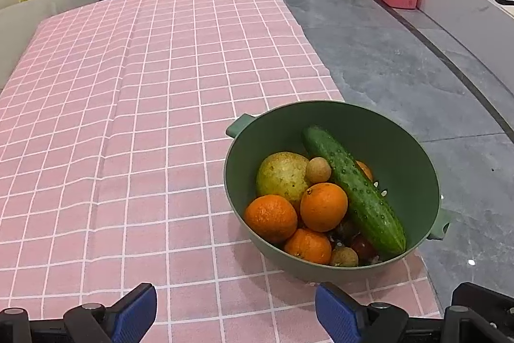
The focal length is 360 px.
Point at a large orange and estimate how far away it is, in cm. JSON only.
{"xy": [325, 201], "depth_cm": 29.7}
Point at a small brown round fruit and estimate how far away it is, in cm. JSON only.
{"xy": [317, 171], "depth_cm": 31.9}
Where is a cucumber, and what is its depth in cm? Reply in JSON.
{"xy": [371, 209], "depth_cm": 29.8}
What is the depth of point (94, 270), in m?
0.35
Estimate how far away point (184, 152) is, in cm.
44.6
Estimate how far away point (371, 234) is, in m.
0.29
